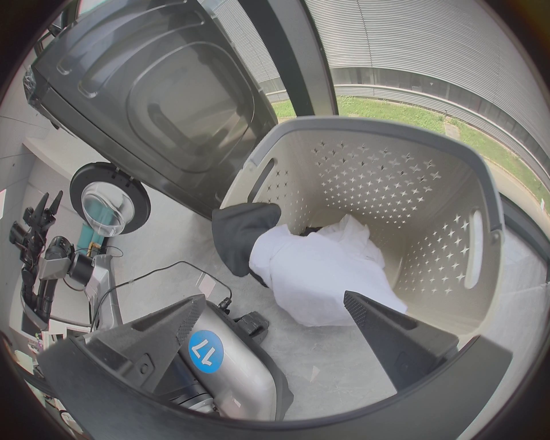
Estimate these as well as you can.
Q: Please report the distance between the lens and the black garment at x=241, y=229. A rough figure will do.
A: About 8 inches
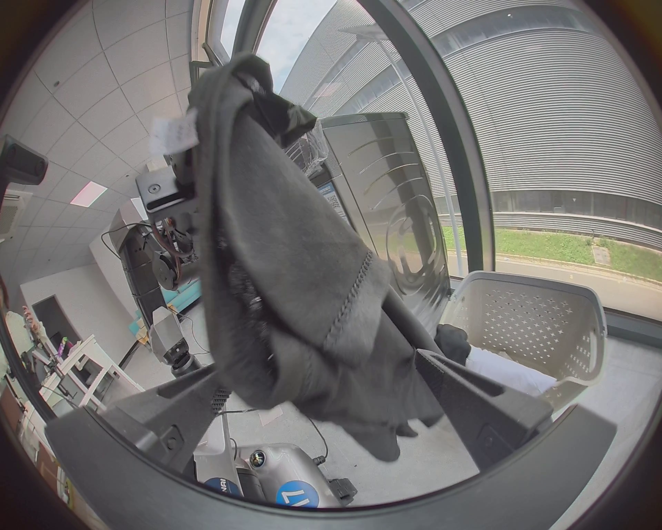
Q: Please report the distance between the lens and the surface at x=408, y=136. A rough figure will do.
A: About 15 inches
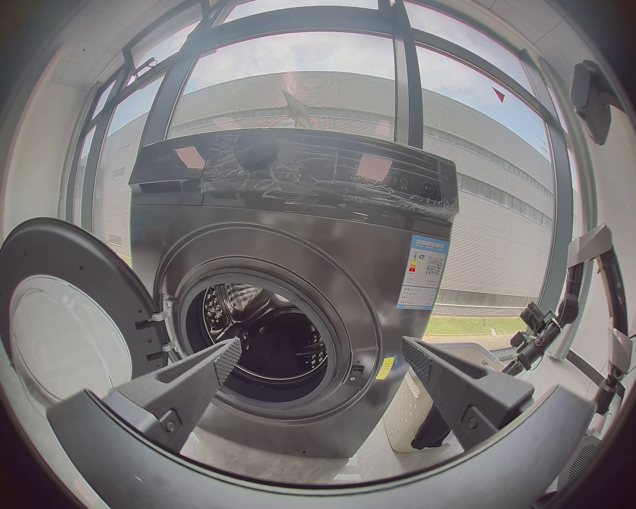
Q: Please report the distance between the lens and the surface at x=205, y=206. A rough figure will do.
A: About 9 inches
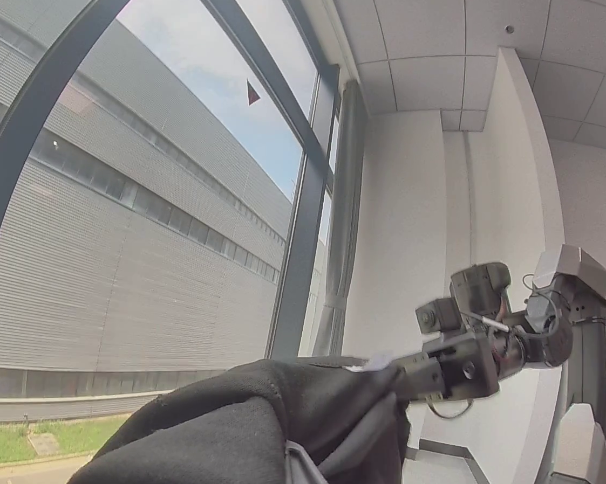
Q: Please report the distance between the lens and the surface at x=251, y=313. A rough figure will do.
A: About 54 inches
